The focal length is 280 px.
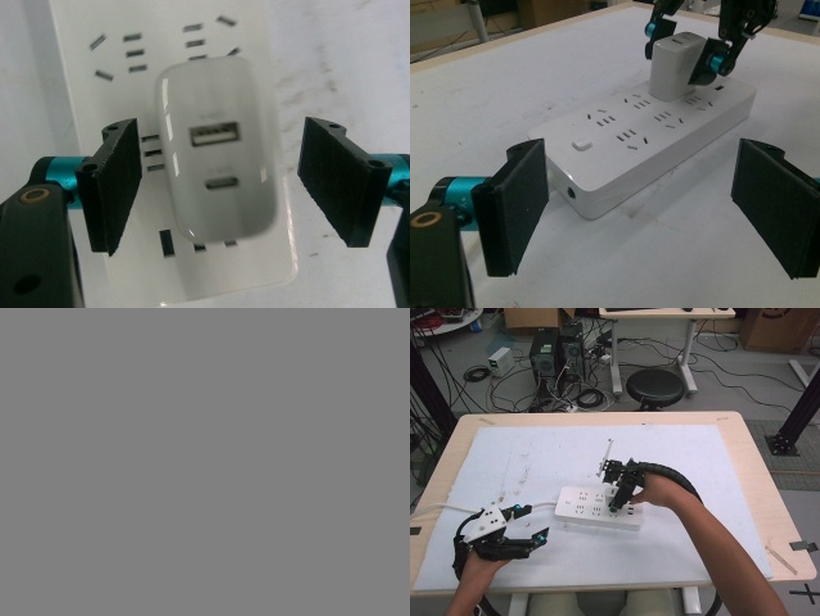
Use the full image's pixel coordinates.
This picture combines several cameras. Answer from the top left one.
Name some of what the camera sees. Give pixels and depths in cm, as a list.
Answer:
- charger [218,160]: 11.0 cm

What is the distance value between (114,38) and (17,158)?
0.085 m

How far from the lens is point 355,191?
0.247 ft

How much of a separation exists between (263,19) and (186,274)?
0.374 ft

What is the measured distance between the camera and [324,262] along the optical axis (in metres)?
0.160

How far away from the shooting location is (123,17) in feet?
0.368

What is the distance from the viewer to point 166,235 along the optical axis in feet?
0.400

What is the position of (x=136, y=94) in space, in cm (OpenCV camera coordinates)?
(-2.9, -2.5, 11.5)

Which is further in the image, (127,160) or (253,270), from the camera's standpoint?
(253,270)

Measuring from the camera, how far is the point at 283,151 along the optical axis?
0.499 ft

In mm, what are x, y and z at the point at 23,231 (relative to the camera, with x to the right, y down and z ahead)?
(-39, 16, 58)

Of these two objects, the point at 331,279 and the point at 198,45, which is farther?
the point at 331,279

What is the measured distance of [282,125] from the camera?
0.150m

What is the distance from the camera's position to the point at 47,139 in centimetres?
14.4

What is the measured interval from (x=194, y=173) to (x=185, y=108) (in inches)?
1.02

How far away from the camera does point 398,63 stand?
15.1cm

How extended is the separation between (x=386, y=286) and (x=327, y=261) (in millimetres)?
40

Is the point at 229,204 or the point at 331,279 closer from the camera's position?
the point at 229,204
